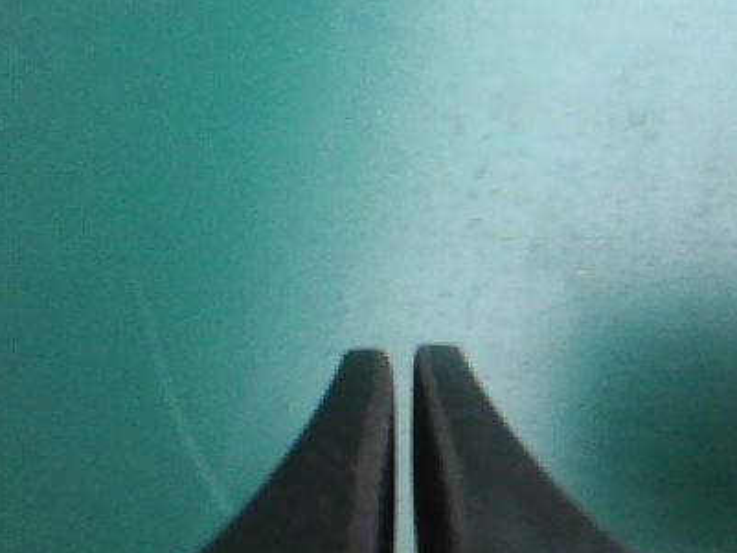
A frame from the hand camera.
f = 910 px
**Question:** When you look at this picture and think about how far things are from the camera, which would you say is nearer, pixel x=324, y=438 or pixel x=212, y=24?
**Answer:** pixel x=324, y=438

**Question:** distance camera pixel x=162, y=320
In inches, please.
**Answer:** 12.8 inches

**Question:** Quick one: depth of pixel x=364, y=487 (inches)?
**Answer:** 3.4 inches

**Question:** How far into the scene is pixel x=254, y=392, counting from the camera (inches)?
**Answer:** 12.7 inches

**Question:** Depth of pixel x=63, y=247 from the viewer (inches)?
**Answer:** 12.9 inches

**Question:** What's the camera depth reading for pixel x=484, y=92 (inches)?
**Answer:** 14.0 inches

